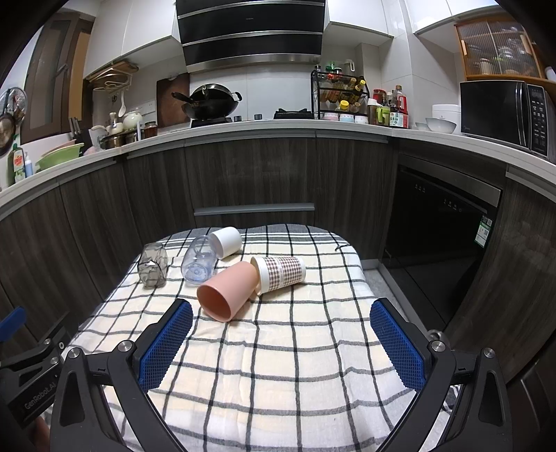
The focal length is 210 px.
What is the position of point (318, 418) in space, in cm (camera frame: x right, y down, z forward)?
(4.3, 21.1, 18.3)

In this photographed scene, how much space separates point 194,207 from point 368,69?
4.613 feet

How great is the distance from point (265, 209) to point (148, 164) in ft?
2.080

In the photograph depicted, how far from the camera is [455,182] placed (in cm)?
51.1

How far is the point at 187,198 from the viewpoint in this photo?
950mm

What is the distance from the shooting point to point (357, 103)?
1.075 m

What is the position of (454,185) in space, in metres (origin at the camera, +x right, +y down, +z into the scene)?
(0.565, -0.173, 0.516)

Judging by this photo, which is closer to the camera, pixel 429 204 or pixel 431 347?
pixel 431 347

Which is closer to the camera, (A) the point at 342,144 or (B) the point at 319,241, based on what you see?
(B) the point at 319,241

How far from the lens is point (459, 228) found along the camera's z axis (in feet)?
1.704

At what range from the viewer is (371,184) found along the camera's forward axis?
952mm

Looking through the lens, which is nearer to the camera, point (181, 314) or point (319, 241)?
point (181, 314)

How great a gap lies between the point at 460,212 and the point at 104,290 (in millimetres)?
1427

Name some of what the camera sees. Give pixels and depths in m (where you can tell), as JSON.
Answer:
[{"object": "smoky square glass", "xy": [153, 264]}, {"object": "wok", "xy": [209, 103], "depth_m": 0.884}, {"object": "cloth-covered table", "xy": [278, 365], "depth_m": 0.259}, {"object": "microwave", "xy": [504, 115]}, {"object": "pink cup", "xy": [226, 290], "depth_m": 0.313}, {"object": "clear plastic cup", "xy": [200, 261]}]

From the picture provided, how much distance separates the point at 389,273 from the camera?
1041 millimetres

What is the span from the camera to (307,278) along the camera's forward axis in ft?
1.427

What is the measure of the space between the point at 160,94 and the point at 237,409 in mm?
1748

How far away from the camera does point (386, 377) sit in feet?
0.723
